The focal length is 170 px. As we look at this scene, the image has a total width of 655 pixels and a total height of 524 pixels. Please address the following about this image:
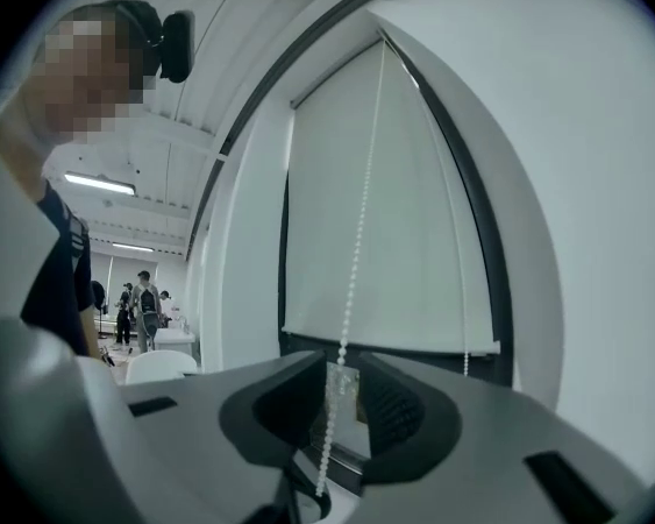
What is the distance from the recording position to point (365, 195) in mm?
511

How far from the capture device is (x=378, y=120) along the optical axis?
0.51 meters

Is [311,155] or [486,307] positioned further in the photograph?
[311,155]

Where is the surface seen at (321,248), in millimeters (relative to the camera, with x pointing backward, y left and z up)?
(-620, 21, 47)

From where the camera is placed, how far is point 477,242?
0.927ft

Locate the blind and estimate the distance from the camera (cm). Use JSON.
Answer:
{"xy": [379, 224], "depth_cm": 46.4}

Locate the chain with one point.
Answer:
(344, 345)

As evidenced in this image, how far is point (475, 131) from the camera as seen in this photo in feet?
0.86

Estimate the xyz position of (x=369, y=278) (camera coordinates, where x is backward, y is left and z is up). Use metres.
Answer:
(-0.464, -0.113, -0.046)

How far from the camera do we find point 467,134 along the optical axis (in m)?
0.28

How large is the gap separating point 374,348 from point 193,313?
2.94 m

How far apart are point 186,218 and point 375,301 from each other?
388.4cm

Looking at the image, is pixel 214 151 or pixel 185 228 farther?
pixel 185 228

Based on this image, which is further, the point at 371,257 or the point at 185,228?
the point at 185,228

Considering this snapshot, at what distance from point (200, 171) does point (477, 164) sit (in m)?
2.81

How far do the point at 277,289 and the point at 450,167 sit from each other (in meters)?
0.76

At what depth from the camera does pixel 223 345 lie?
1.887ft

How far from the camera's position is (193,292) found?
100.62 inches

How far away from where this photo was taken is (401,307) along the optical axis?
15.17 inches
